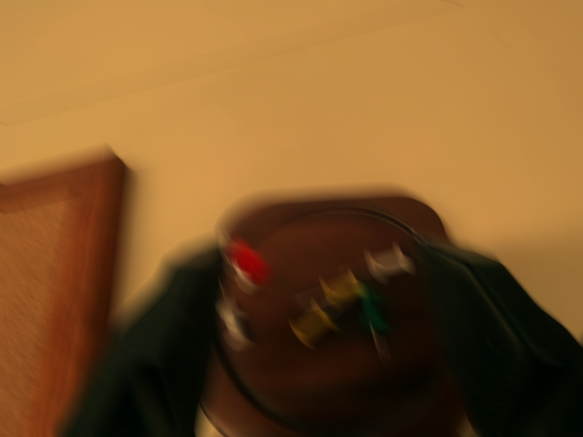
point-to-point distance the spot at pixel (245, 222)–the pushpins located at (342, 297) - 5.2 centimeters
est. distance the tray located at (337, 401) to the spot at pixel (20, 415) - 11.4 centimeters
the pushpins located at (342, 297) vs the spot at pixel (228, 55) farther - the spot at pixel (228, 55)
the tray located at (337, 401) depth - 11.4 centimeters
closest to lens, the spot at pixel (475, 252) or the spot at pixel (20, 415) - the spot at pixel (475, 252)
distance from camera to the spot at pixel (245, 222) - 15.4 centimeters
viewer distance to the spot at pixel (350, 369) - 11.8 centimeters
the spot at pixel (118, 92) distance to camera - 24.1 centimeters
